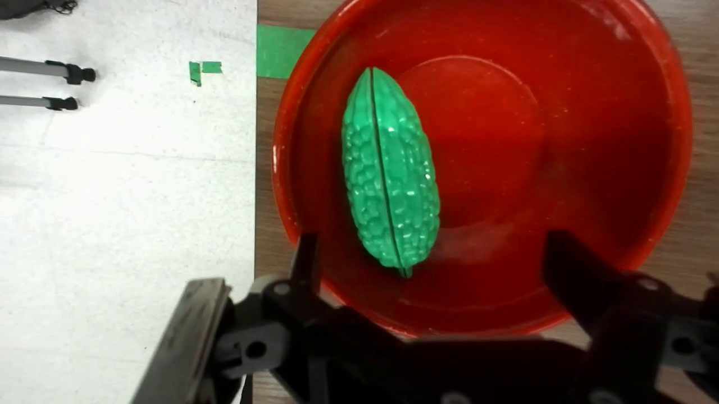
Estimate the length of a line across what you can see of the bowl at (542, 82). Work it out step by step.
Physical size: about 15.9 cm
Edge pixels: (272, 168), (687, 168)
Size in the image = 687 - 272 = 415 px
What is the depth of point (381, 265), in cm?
20.6
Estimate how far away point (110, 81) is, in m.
0.830
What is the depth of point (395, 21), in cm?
16.7
